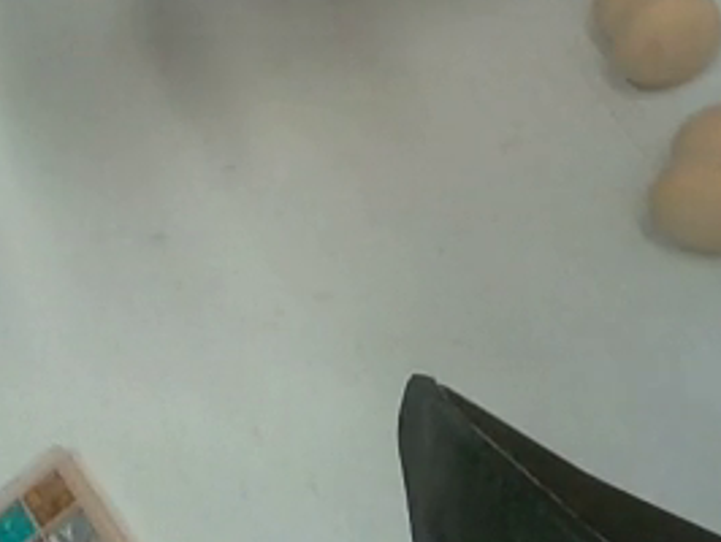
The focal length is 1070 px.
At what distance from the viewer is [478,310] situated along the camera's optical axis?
0.41 meters

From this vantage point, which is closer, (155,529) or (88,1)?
(155,529)

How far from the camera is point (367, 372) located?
0.41m

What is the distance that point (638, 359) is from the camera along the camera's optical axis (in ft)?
1.28

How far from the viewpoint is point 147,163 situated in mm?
481

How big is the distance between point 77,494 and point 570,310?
198mm

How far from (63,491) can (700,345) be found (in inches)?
9.40

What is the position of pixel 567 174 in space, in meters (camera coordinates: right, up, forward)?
(0.078, 0.037, 0.434)

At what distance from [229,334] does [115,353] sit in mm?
50

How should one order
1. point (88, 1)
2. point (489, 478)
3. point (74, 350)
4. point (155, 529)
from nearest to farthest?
point (489, 478)
point (155, 529)
point (74, 350)
point (88, 1)

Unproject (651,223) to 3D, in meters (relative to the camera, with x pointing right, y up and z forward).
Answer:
(0.105, 0.017, 0.417)

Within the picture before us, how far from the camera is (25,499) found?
405 millimetres

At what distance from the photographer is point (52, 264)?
464mm

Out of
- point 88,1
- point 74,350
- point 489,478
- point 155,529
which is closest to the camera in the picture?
point 489,478

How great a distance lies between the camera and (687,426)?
0.38m

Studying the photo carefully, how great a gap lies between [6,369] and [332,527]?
6.32 inches

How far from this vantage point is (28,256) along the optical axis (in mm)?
468

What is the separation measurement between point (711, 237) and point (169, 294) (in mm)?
206

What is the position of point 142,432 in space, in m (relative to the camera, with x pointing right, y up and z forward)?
(-0.086, -0.064, 0.413)

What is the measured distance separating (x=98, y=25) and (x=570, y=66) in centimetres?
23.3

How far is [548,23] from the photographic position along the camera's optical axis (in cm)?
47.3

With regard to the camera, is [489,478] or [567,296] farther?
[567,296]

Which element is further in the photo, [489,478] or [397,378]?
[397,378]
